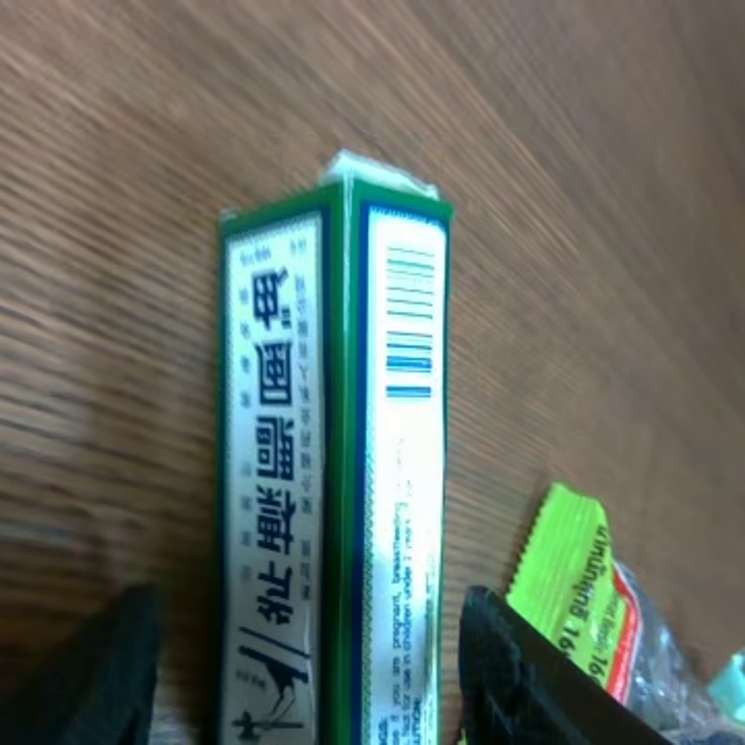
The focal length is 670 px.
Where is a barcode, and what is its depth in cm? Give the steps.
Position in the image: (408, 381)
Edge pixels: (411, 249), (411, 398)
Apparent size = 398 - 249 = 149 px
Actual size ≈ 2.0 cm
Distance = focal length * actual size / apparent size = 670 * 2.0 / 149 = 9.0 cm
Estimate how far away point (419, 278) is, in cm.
9.2
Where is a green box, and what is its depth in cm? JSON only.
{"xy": [336, 255], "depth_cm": 8.8}
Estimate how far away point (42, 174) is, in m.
0.095
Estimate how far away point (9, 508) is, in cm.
9.1
